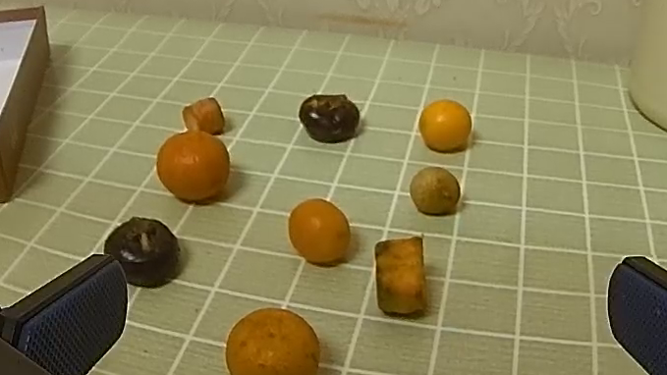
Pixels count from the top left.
### Which side of the orange at 193,162 is the midpoint between the orange at 193,162 and the brown chunk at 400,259, right or left?
right

### If the gripper drifted off the brown chunk and ended up over the orange at 193,162, which way did it drift, right or left?
left

